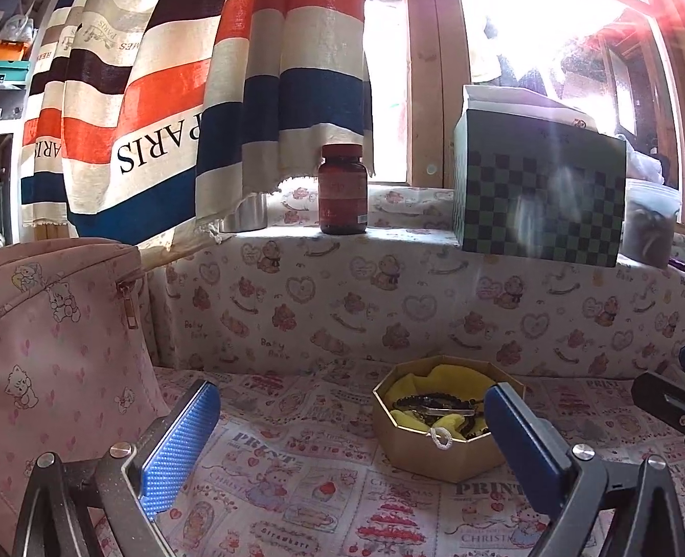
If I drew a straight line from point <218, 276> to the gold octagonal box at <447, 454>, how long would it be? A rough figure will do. Approx. 330 mm
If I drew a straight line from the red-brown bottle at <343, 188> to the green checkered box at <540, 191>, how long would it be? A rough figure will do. Approx. 203 mm
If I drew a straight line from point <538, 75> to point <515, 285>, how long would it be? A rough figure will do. Approx. 729 mm
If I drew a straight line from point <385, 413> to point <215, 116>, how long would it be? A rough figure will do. Approx. 300 mm
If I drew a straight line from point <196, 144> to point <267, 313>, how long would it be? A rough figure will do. Approx. 242 mm
